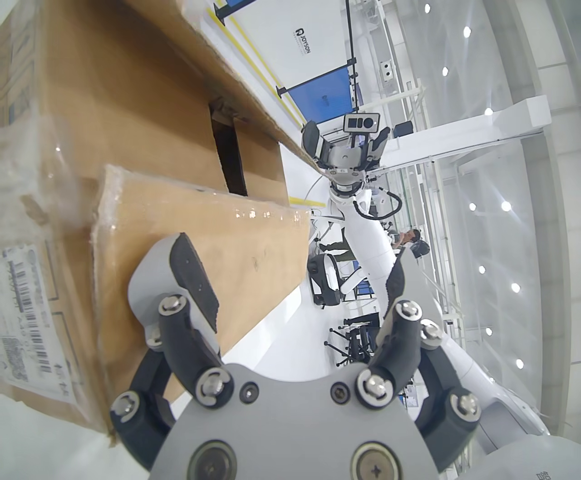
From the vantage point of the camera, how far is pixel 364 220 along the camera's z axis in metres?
0.478

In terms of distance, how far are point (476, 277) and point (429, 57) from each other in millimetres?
5941

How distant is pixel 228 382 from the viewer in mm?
60

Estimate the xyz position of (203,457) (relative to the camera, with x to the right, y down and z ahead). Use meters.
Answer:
(-0.023, 0.053, 0.049)

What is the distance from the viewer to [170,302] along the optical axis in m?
0.077

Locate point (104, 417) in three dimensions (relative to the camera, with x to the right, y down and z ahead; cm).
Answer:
(-8.2, 7.5, 8.4)

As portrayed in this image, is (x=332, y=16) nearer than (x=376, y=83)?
Yes

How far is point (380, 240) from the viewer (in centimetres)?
49.9

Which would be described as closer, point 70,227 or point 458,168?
point 70,227

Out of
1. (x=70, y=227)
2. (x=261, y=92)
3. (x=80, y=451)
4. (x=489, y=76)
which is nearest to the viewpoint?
(x=70, y=227)

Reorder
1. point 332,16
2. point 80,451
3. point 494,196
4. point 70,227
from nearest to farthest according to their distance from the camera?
point 70,227
point 80,451
point 332,16
point 494,196

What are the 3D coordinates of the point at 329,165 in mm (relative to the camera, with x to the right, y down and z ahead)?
(58, -129, 372)

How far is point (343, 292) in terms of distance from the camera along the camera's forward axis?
9.931ft

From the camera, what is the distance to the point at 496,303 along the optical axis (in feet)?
17.625

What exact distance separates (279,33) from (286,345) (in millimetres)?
3162

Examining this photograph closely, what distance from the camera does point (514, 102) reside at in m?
4.089

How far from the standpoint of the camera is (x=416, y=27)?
506.5 cm

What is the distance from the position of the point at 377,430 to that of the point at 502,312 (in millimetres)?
7592

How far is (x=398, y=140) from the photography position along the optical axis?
5.269 metres

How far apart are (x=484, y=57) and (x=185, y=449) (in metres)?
7.202

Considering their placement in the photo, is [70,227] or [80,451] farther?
[80,451]

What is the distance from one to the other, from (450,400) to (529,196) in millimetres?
6893

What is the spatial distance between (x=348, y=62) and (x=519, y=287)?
20.166 ft
